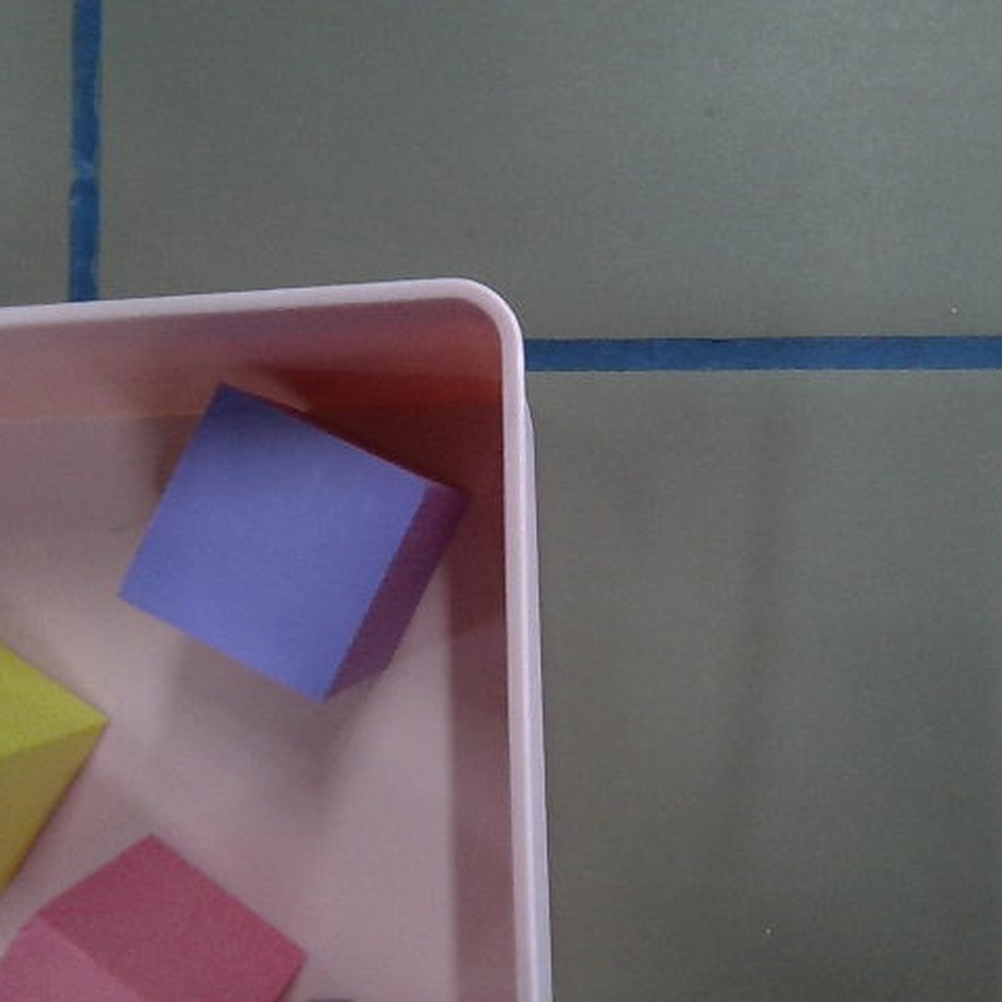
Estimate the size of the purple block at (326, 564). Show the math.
True size ≈ 7.6 cm
Opposite edges: (169, 486), (414, 608)
Size in pixels = sqrt((414 - 169)^2 + (608 - 486)^2) = 274 px
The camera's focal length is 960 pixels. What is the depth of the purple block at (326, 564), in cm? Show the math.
Depth = focal length * true size / size in pixels = 960 * 7.6 / 274 = 26.6 cm
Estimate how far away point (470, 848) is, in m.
0.295
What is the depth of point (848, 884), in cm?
28.9
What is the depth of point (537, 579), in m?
0.281
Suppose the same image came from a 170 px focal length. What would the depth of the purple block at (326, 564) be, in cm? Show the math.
Depth = focal length * true size / size in pixels = 170 * 7.6 / 274 = 4.7 cm
